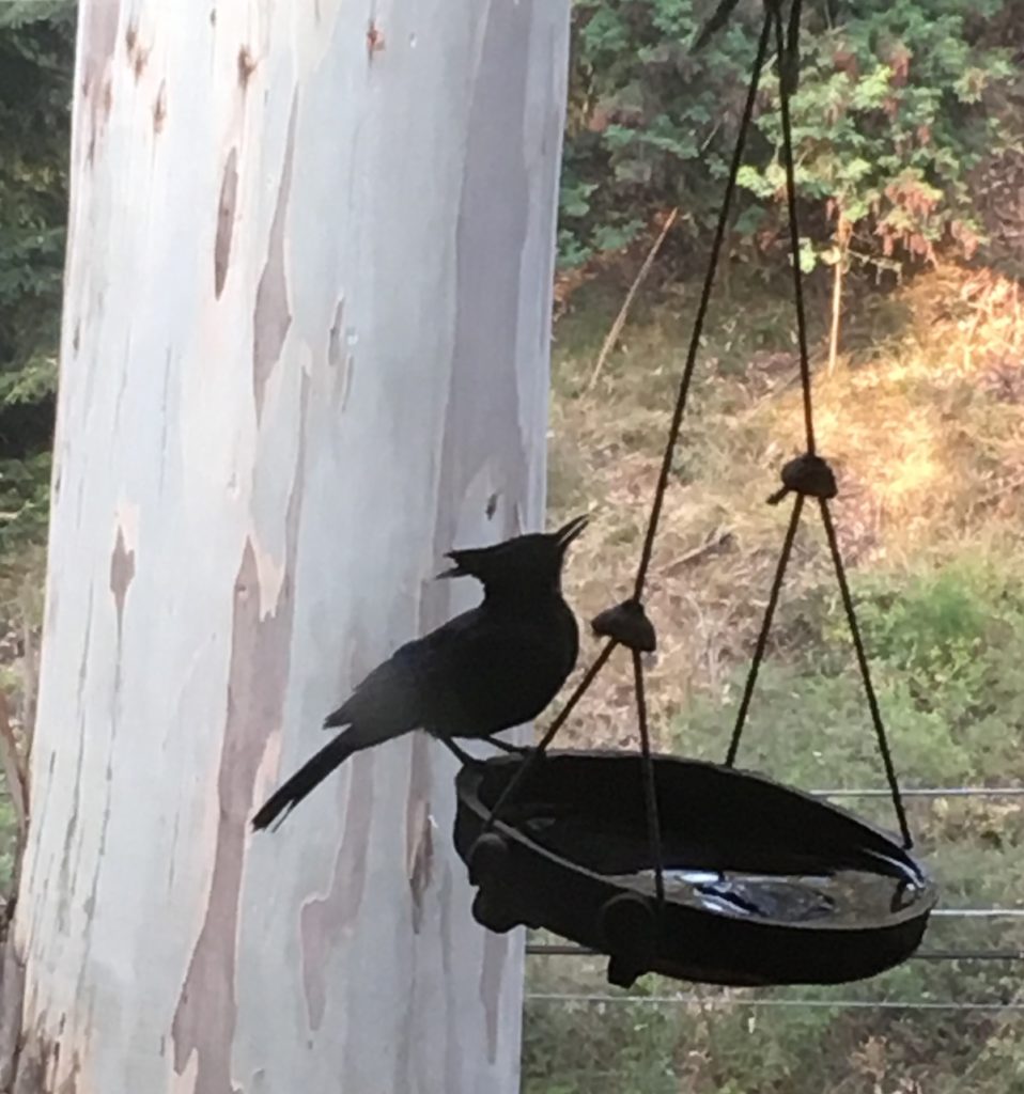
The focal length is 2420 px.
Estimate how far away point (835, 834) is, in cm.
148.4
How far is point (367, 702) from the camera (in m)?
1.441
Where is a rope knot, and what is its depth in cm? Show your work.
Location: (806, 480)
Edges: (769, 499), (833, 473)
Size in pixels = √((833 - 769)² + (499 - 473)²) = 69 px
Real size ≈ 4.3 cm
Depth = focal length · real size / size in pixels = 2420 · 4.3 / 69 = 150.8 cm
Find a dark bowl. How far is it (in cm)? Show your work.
Location: (714, 870)
Edges: (455, 824), (928, 916)
Size in pixels = √((928 - 455)² + (916 - 824)²) = 482 px
Real size ≈ 28.4 cm
Depth = focal length · real size / size in pixels = 2420 · 28.4 / 482 = 142.6 cm
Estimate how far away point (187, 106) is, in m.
1.584
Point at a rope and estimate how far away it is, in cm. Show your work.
Location: (703, 311)
Edges: (638, 599), (770, 13)
Size in pixels = √((770 - 638)² + (599 - 13)²) = 601 px
Real size ≈ 36.7 cm
Depth = focal length · real size / size in pixels = 2420 · 36.7 / 601 = 147.8 cm
